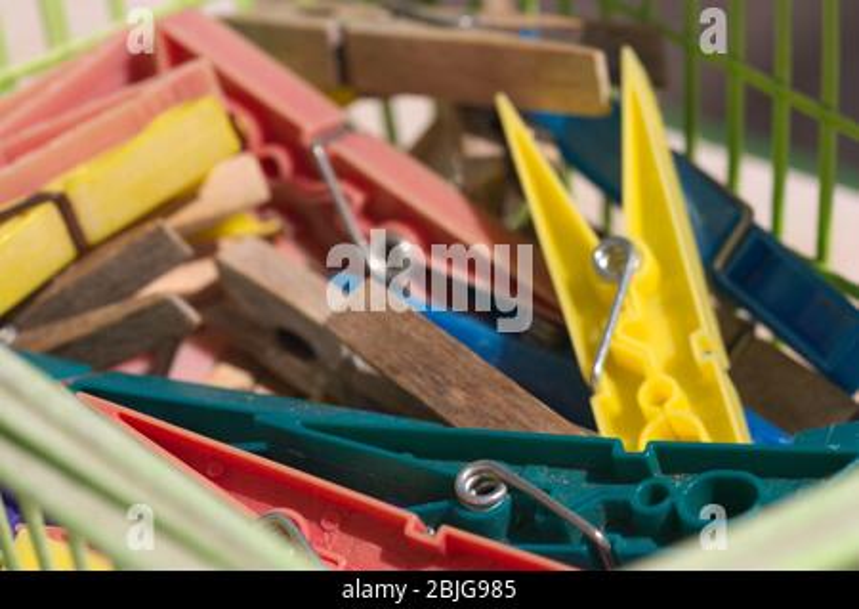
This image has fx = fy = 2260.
[request] How far is the wooden clothespin at [382, 344] from me, looking through this camera?
[reply] Roughly 27.2 centimeters.
[request] Please report the distance between the lens and the yellow clothespin at [636, 287].
[reply] It's roughly 27.7 centimeters from the lens.
[request] How far from the camera would you say the clothespin at [325, 508] is?
[reply] It's about 24.7 centimeters away.
[request] Give an estimate of the distance between the yellow clothespin at [636, 287] and the clothespin spring at [495, 489].
[reply] Estimated: 4.3 centimeters.
